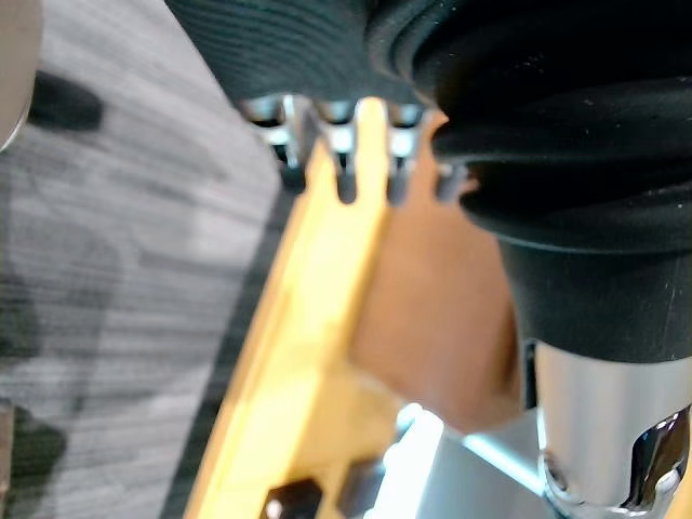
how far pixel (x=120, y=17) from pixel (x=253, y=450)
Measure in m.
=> That's roughly 0.697 meters.
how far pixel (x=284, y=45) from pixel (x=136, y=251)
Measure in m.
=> That's roughly 0.601 meters.
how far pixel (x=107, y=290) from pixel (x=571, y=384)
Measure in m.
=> That's roughly 0.658 meters.
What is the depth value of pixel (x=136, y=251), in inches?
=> Approximately 22.0 inches.
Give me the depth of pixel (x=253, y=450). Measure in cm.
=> That's 55.0 centimeters.
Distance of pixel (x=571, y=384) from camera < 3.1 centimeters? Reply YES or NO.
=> NO
